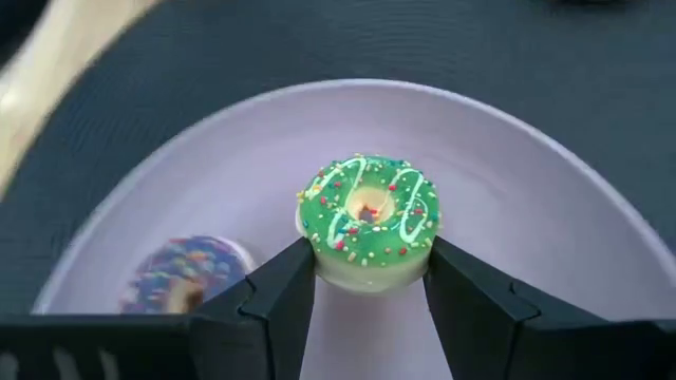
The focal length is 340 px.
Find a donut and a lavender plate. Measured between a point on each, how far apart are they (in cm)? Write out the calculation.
Donut: at (367, 211), depth ≈ 10.0 cm
Lavender plate: at (539, 216), depth ≈ 11.2 cm
Gap in the image plane ≈ 5.8 cm
Depth gap = 11.2 - 10.0 = 1.2 cm
Distance = √(gap in the image plane² + depth gap²) = √(5.8² + 1.2²) = 5.9 cm
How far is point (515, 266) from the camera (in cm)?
11.3
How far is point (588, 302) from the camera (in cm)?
10.1
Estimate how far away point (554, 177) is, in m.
0.11
